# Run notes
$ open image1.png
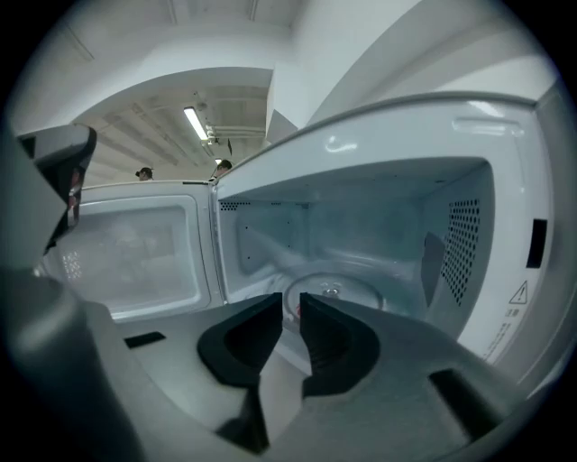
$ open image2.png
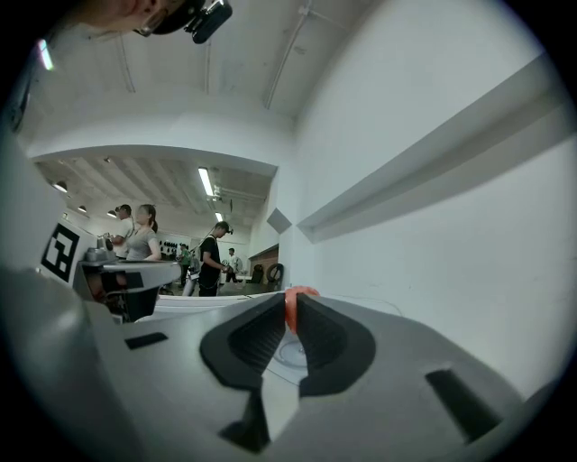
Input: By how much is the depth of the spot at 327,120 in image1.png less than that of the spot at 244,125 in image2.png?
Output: 126.0 centimeters.
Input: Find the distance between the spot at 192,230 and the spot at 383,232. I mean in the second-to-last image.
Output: 39.3 centimeters.
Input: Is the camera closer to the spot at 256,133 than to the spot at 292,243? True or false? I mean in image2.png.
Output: False.
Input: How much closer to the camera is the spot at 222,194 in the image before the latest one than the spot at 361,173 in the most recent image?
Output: 32.6 centimeters.
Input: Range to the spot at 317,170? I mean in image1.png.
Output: 8.2 centimeters.
